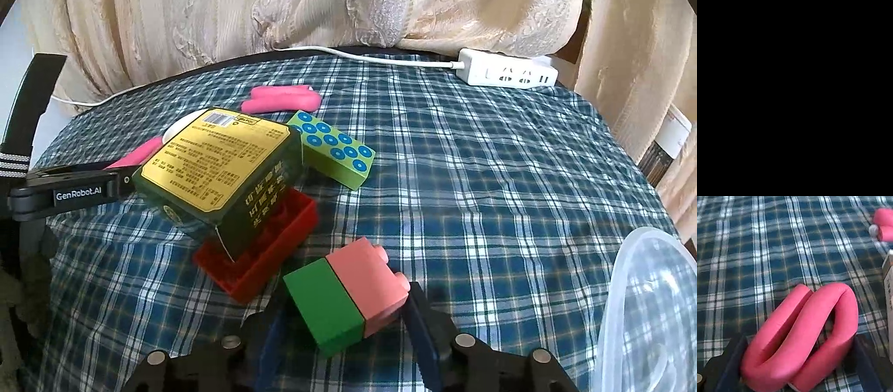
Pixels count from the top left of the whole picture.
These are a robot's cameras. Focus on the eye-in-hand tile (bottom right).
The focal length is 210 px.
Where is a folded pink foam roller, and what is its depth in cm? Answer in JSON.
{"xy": [801, 341], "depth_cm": 10.3}
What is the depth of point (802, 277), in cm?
16.4
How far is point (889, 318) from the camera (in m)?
0.136
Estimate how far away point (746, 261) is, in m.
0.175
